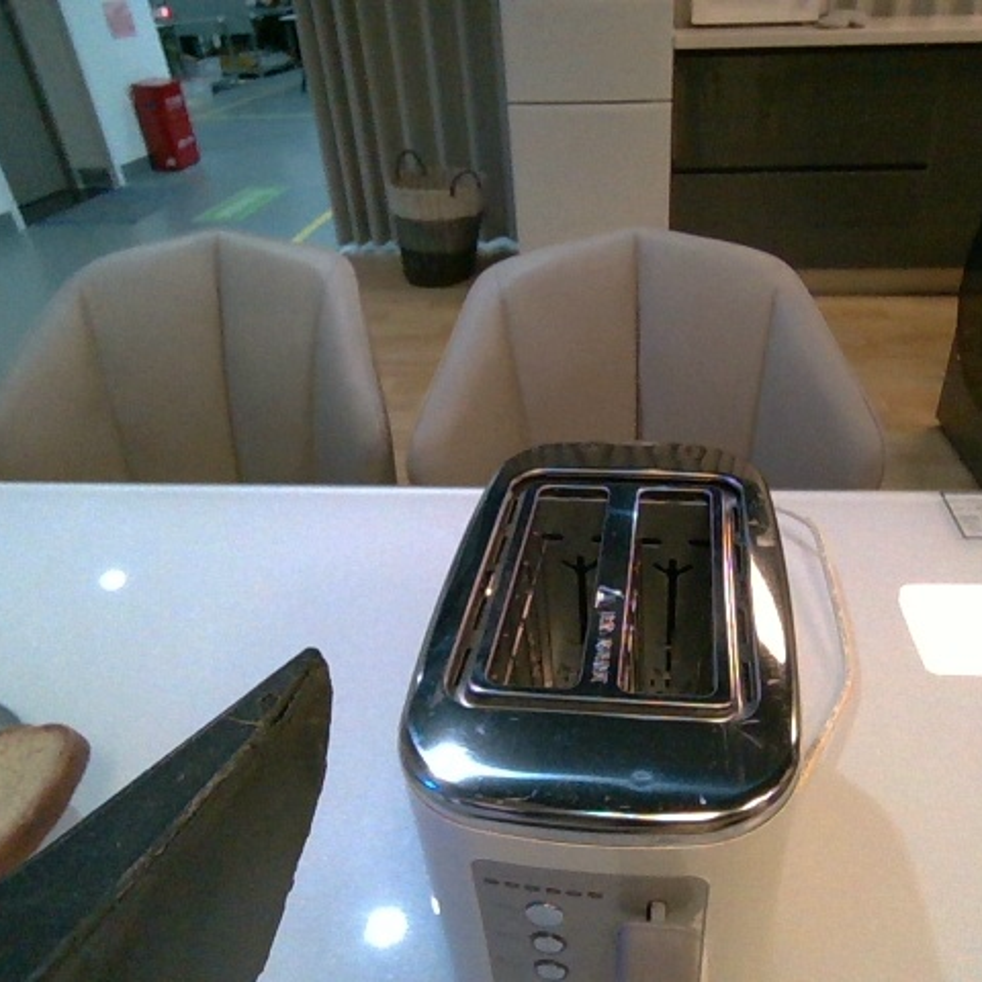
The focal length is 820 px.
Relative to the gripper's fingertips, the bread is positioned 301 mm left, 252 mm down and 200 mm forward.
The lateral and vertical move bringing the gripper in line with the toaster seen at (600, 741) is 7 mm left and 148 mm down.
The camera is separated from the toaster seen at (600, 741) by 288 mm.
